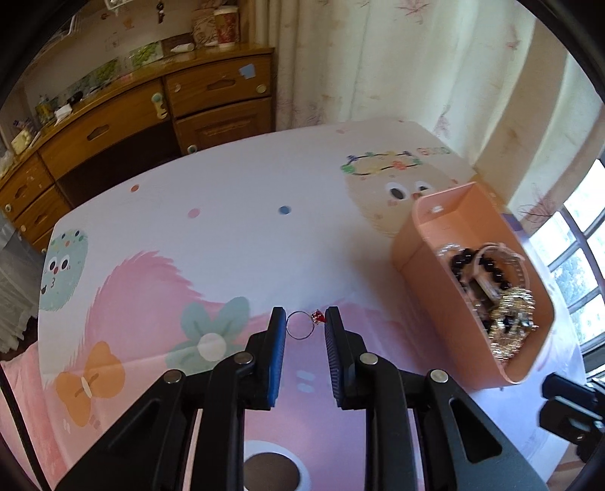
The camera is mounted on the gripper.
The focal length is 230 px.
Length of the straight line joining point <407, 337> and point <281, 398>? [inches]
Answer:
4.1
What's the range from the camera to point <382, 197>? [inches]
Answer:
9.2
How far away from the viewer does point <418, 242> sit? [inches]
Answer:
6.1
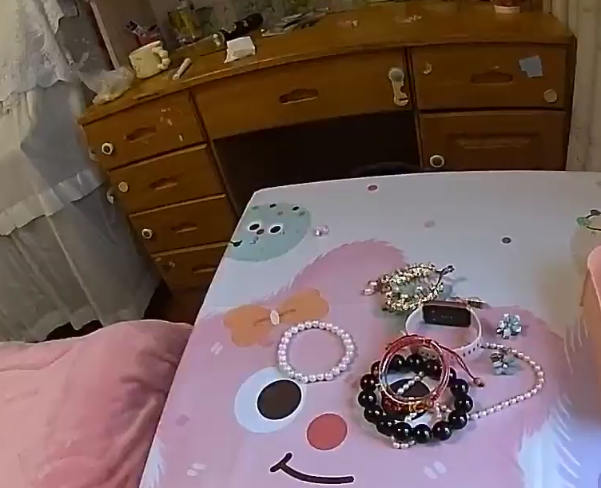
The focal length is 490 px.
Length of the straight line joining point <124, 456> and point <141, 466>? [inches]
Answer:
1.1
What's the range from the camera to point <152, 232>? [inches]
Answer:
55.7
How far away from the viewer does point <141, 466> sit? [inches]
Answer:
24.3
